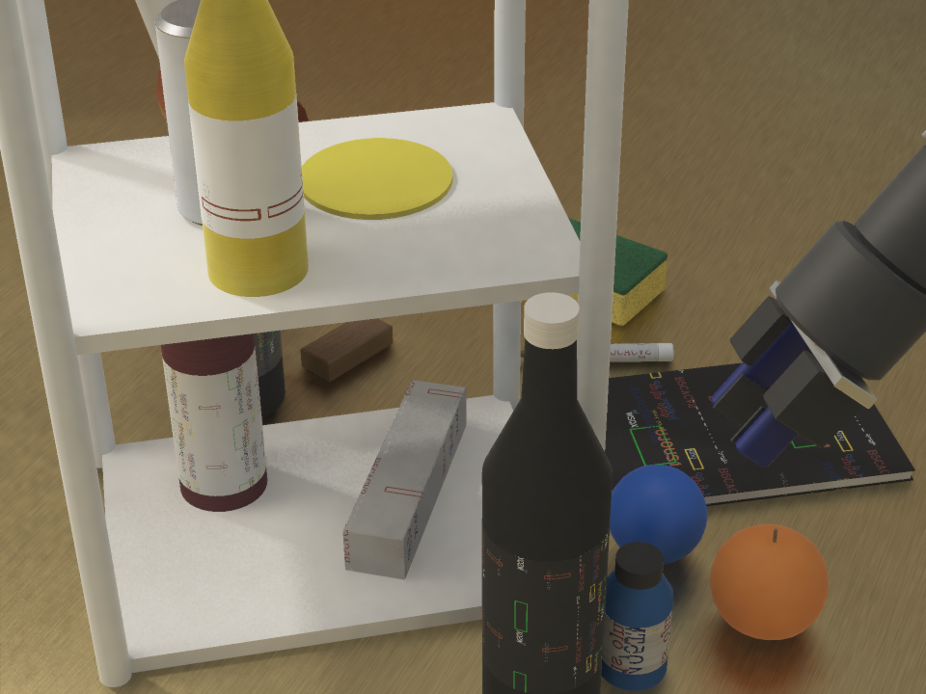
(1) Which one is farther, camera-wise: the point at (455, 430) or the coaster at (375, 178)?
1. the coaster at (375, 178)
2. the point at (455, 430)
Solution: 2. the point at (455, 430)
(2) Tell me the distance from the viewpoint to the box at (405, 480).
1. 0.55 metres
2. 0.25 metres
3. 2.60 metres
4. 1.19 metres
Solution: 4. 1.19 metres
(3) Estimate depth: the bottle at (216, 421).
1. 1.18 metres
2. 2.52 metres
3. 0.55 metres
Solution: 1. 1.18 metres
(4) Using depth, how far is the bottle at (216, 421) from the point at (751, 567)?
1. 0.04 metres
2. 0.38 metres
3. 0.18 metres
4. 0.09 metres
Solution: 2. 0.38 metres
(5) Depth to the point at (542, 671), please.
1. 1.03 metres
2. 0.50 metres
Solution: 1. 1.03 metres
